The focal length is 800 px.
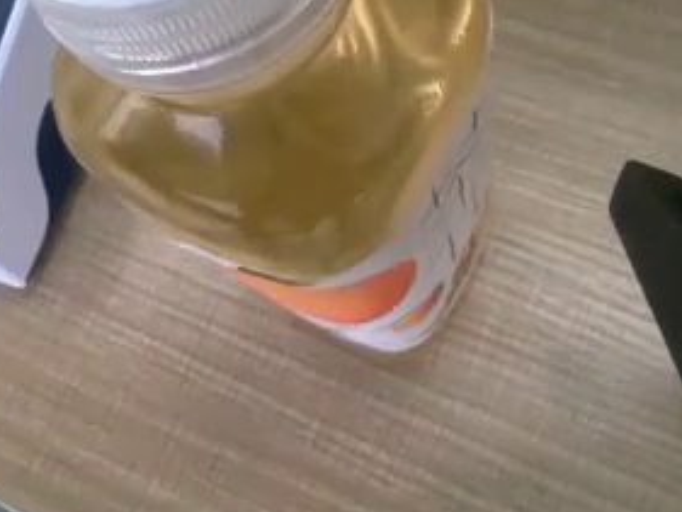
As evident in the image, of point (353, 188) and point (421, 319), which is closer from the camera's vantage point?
point (353, 188)

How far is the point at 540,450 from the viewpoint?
0.225 meters

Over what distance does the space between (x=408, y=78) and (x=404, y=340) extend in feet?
0.378

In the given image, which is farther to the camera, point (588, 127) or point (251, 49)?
point (588, 127)

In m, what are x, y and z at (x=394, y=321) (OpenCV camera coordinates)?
(0.011, 0.014, 0.173)

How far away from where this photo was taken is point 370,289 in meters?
0.137

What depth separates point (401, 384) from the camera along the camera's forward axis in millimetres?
235

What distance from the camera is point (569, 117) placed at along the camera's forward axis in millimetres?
252

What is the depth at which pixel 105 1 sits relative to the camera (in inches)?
2.74

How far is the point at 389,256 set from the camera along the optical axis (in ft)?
0.407

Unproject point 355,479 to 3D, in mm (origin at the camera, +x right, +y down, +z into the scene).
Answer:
(3, 63, 230)

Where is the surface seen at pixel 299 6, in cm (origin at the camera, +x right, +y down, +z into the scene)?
(-0.4, -2.5, 7.8)

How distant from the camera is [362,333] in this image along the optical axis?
7.17 inches

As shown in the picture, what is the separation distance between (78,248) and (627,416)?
6.90 inches

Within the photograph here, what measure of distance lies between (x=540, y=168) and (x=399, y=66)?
6.08 inches

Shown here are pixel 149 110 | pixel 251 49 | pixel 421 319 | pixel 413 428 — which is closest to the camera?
pixel 251 49

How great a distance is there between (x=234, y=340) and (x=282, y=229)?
0.143 meters

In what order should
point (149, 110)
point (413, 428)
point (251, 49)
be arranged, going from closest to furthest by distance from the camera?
point (251, 49) → point (149, 110) → point (413, 428)

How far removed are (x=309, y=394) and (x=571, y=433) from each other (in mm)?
73

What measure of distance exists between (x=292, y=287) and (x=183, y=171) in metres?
0.031

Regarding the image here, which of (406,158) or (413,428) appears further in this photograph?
(413,428)

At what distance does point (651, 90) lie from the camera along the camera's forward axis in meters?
0.250

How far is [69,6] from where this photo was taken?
0.071m
